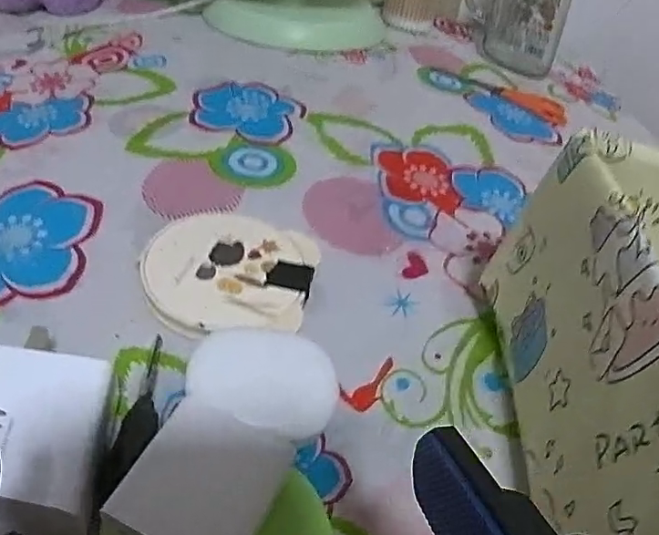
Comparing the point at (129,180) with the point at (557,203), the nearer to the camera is the point at (557,203).
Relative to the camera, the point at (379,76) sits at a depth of 17 inches.
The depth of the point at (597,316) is 7 inches.
